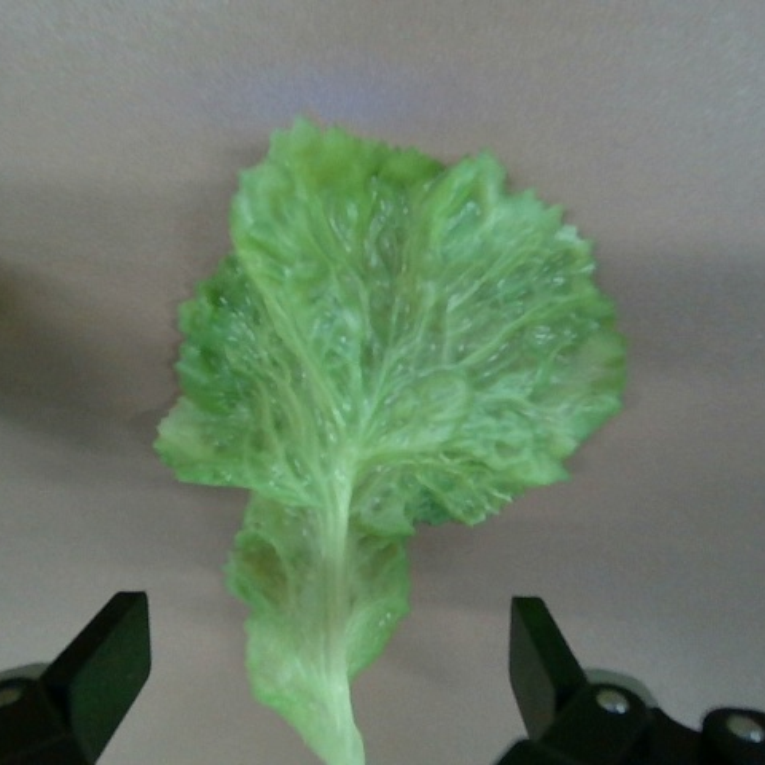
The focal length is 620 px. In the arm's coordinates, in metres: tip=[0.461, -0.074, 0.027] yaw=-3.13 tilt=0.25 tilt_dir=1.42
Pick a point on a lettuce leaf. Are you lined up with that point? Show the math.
Lettuce leaf: at (400, 354)
Where the gripper would land: (336, 601)
Error right in the picture ≈ 0.017 m
Error up in the picture ≈ 0.066 m
Picture right, in the arm's axes = (cos(yaw), sin(yaw)) = (cos(-3.13), sin(-3.13)) = (-1.000, -0.012)
Picture up, in the arm's axes = (-sin(yaw), cos(yaw)) = (0.012, -1.000)
Move = error right * picture right + error up * picture up = 0.017 * (-1.000, -0.012) + 0.066 * (0.012, -1.000) = (-0.016, -0.066) m
Goal = tip + move = (0.461, -0.074) + (-0.016, -0.066) = (0.445, -0.140) m
Distance to move = sqrt((-0.016)^2 + (-0.066)^2) = 0.068 m
Lined up (within 0.02 m)? 0.068 >= 0.02, so no
